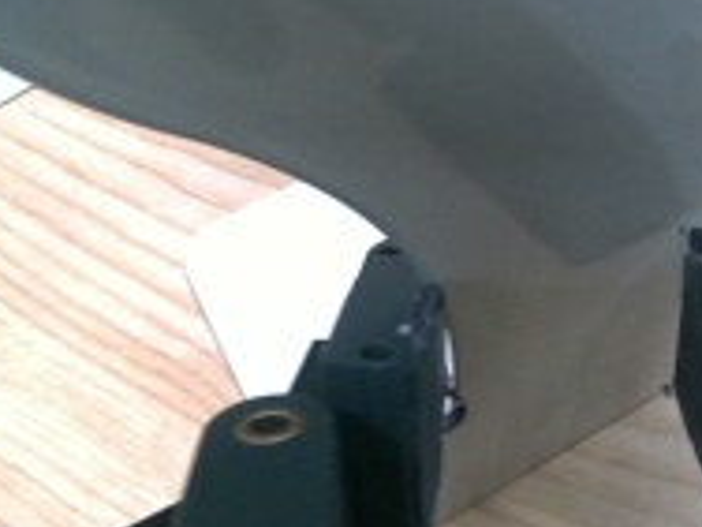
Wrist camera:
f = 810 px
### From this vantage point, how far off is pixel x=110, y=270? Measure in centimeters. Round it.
Approx. 19cm

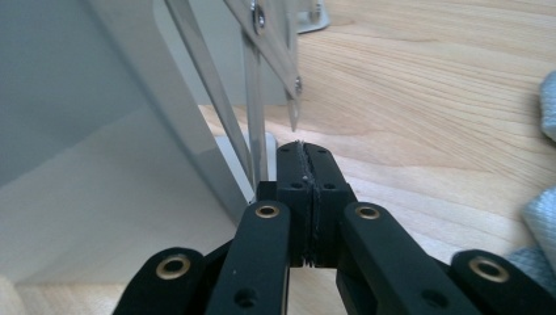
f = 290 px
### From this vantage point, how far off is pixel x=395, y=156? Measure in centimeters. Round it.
Approx. 15cm

